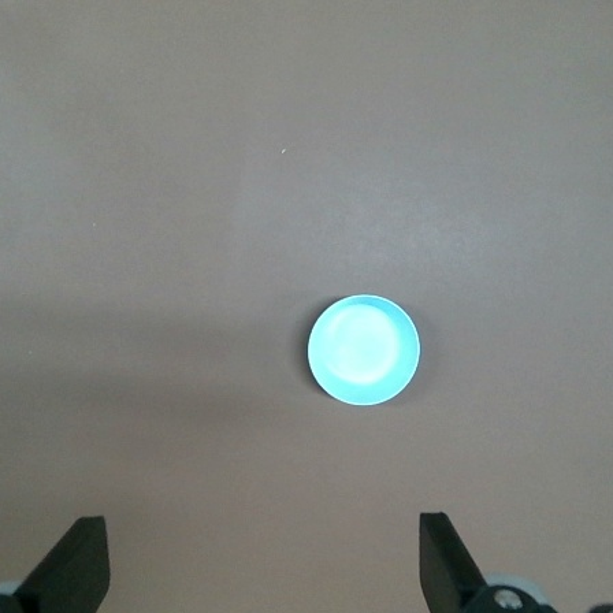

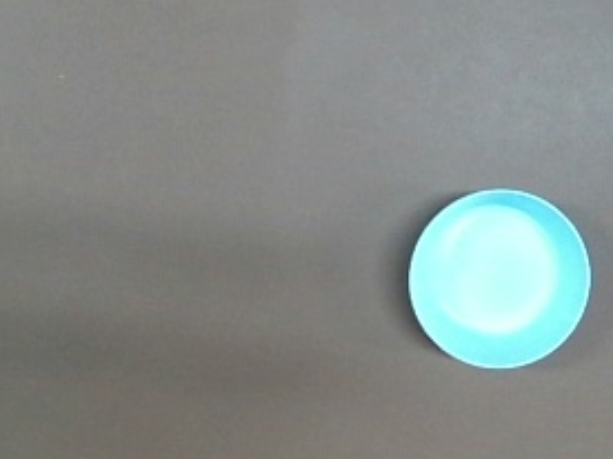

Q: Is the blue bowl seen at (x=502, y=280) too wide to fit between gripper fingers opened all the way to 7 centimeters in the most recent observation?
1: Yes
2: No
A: 1
